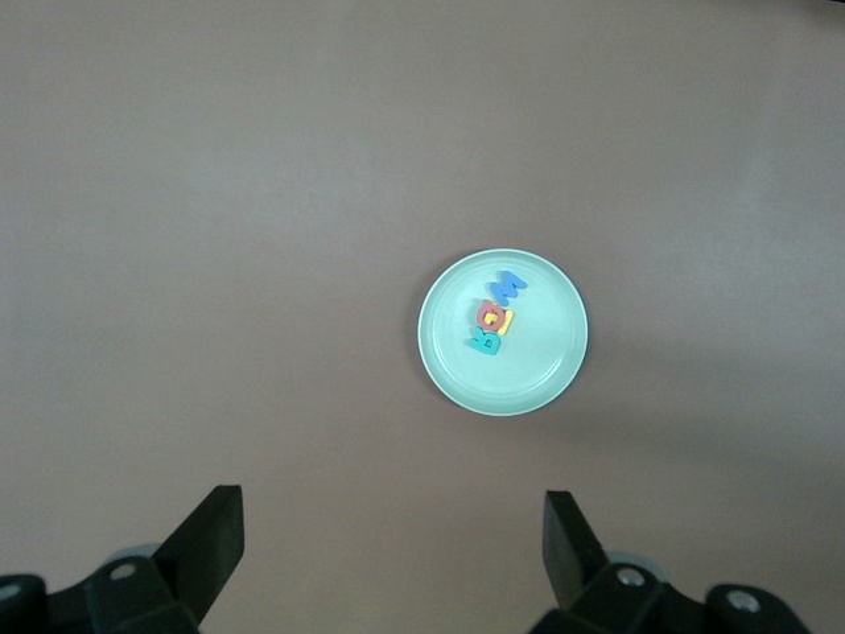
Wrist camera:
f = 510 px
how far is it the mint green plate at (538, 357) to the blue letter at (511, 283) 9.6 cm
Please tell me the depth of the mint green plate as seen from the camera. Estimated at 62.2 cm.
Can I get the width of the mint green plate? The mint green plate: about 19.9 cm.
